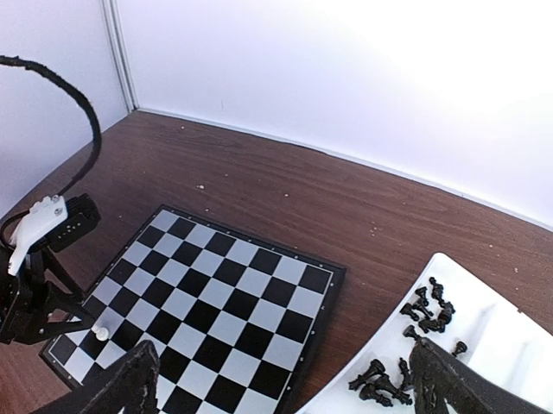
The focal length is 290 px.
Which sits further from the lens, the surface at (426, 34) or the white tray @ (510, 346)?

the surface at (426, 34)

Between the white tray @ (510, 346) and the surface at (216, 91), what's the distance?

683 millimeters

Looking from the camera, how much further away is the surface at (245, 158) than the surface at (427, 23)?

184 millimeters

Distance between the surface at (435, 315) and the surface at (426, 34) please

389 millimeters

Find the distance between the surface at (245, 158) and the surface at (416, 180).

309 millimeters

Guess how far the surface at (96, 231) is from the lens.

394 millimeters

Guess how far the surface at (435, 315) is from the lens.

300 millimeters

Does the surface at (216, 91) or the surface at (416, 180) sit farther from the camera?

the surface at (216, 91)

